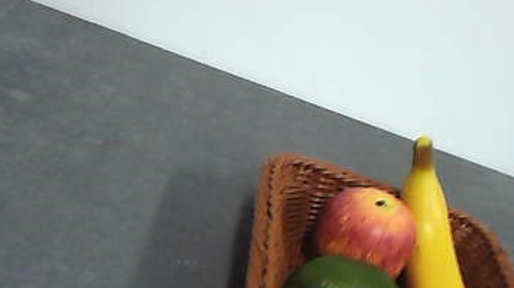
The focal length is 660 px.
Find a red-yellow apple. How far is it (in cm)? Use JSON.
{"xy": [367, 225], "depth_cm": 43.2}
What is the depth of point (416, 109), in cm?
79.6
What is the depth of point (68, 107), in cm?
56.0
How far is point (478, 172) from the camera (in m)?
0.808
